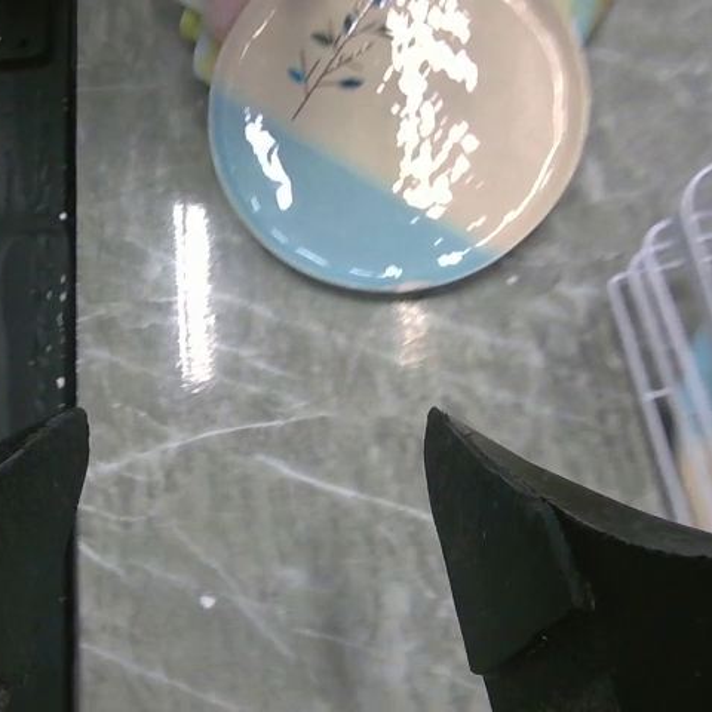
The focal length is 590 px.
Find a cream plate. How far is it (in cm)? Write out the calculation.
Pixel: (396, 140)
Opposite edges: (211, 146), (582, 146)
Apparent size = 582 - 211 = 371 px
True size: about 20.5 cm
Depth = focal length * true size / apparent size = 590 * 20.5 / 371 = 32.6 cm
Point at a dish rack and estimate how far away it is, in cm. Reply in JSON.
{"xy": [672, 297], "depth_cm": 31.7}
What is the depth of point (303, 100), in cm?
33.8
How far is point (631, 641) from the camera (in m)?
0.06
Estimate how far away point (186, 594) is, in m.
0.32
